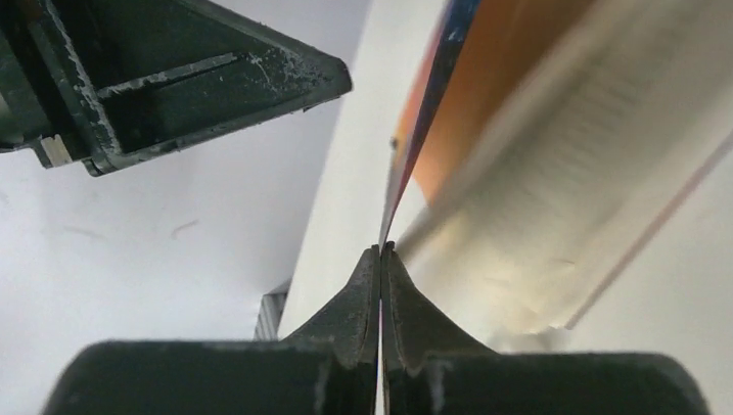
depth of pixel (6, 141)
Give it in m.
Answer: 0.161
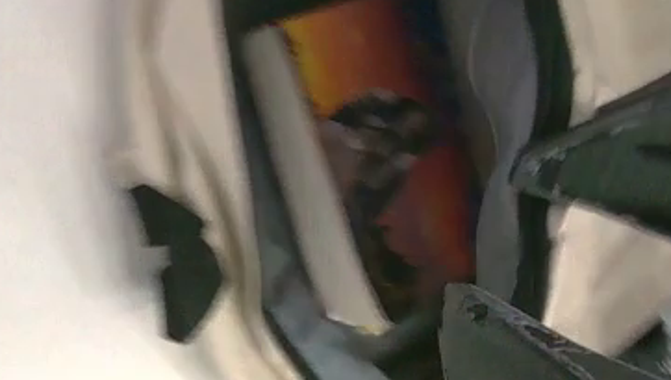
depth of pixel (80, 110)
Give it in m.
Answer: 0.340
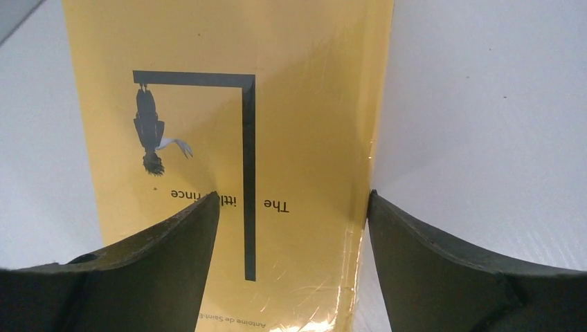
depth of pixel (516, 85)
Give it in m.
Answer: 0.128
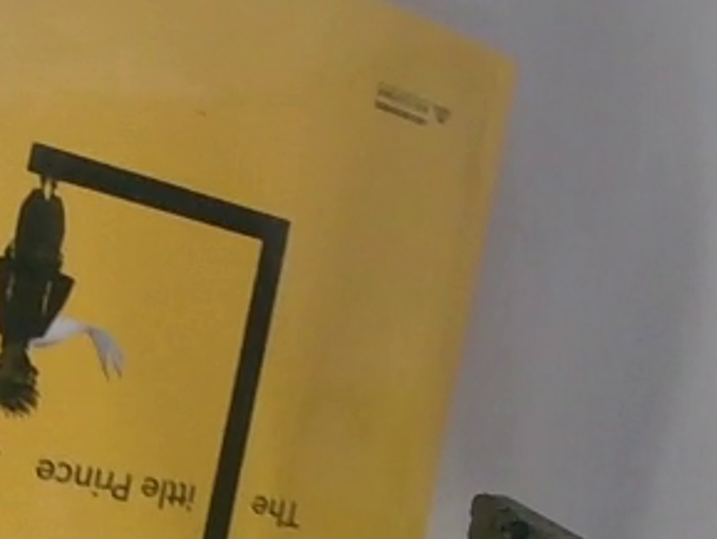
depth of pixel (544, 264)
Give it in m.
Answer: 0.293
